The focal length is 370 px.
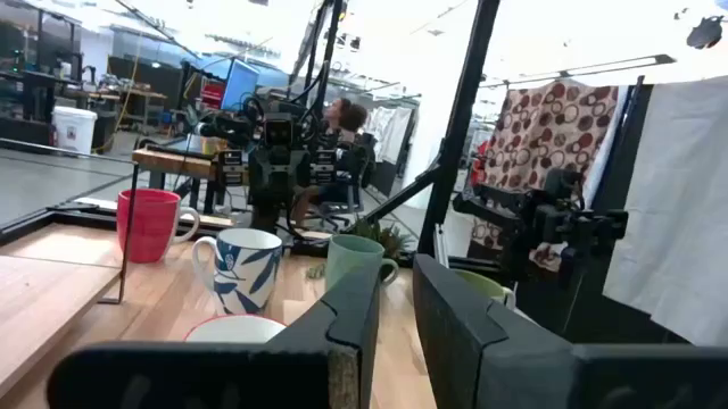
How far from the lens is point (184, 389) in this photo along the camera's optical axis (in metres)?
0.035

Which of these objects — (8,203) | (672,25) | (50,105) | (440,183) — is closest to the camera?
(440,183)

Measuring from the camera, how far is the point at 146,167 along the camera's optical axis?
5.235 feet

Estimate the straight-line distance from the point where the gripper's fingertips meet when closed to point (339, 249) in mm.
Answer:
454

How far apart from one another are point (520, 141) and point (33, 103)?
5.259 metres

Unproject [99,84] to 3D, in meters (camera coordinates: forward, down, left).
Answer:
(4.416, -1.496, 3.239)

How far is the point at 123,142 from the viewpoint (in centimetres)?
456.2

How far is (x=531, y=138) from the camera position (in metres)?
2.866

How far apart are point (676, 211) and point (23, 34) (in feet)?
20.528

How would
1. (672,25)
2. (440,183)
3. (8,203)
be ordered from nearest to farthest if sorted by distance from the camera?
(440,183) < (672,25) < (8,203)

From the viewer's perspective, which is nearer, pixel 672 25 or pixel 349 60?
pixel 672 25

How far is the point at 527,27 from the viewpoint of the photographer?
3594 millimetres

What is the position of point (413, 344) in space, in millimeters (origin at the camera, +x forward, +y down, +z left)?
(514, 191, -65)

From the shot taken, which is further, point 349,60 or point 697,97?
point 349,60

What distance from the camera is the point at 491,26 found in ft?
2.387

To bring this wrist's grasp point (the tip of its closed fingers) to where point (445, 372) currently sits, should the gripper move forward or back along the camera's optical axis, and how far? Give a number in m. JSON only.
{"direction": "back", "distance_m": 0.032}

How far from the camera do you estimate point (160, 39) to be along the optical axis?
174.10 inches

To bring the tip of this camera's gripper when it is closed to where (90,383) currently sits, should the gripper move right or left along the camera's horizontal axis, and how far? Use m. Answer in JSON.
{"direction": "left", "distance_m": 0.037}

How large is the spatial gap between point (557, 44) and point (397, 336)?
3535mm

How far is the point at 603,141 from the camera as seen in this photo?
2.365 m

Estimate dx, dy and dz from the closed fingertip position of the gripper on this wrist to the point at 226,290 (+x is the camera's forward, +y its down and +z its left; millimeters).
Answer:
(349, 84, 185)

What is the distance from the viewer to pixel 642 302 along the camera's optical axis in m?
2.066

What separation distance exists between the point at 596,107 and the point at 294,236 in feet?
8.139

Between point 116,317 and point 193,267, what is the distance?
0.570 ft

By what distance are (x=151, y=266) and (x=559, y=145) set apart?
275.9 cm

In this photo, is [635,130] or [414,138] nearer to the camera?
[635,130]

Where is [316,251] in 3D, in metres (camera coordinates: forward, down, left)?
(0.771, 0.091, 0.104)
